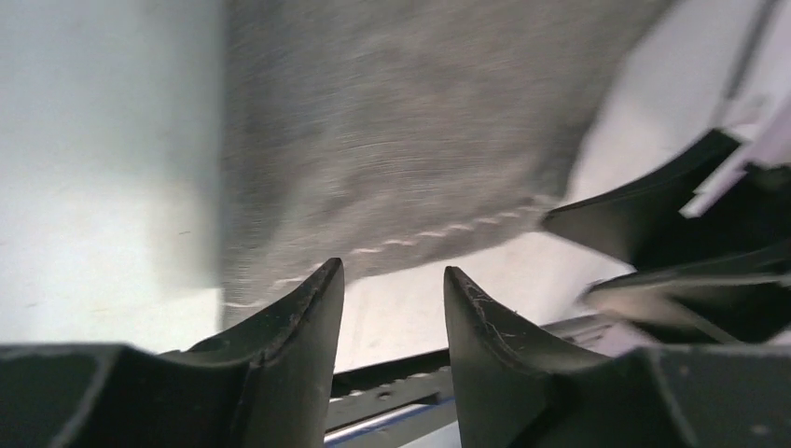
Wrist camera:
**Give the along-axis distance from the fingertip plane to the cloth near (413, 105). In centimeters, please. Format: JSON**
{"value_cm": 7.4}

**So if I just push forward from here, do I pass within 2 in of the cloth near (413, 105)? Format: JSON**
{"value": true}

